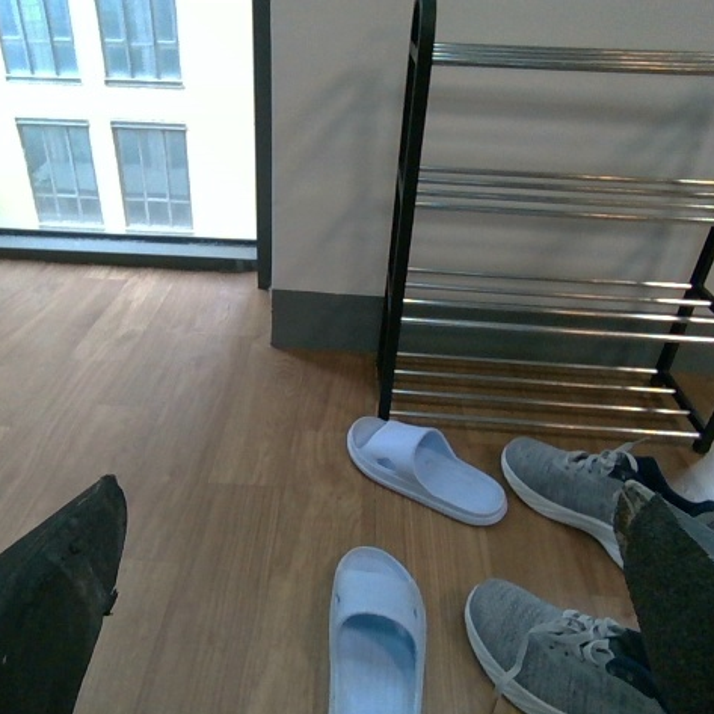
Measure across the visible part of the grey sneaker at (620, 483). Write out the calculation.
Physical size ≈ 11.3 cm
Edge pixels: (589, 531), (638, 457)
Size in the image = √((638 - 589)² + (531 - 457)²) = 89 px
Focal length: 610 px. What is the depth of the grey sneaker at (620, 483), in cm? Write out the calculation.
Depth = focal length × physical size / size in the image = 610 × 11.3 / 89 = 77.4 cm
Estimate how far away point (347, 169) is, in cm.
90.5
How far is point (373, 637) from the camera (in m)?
0.581
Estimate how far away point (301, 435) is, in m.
0.892
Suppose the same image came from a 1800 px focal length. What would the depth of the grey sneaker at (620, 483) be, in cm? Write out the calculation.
Depth = focal length × physical size / size in the image = 1800 × 11.3 / 89 = 228.5 cm
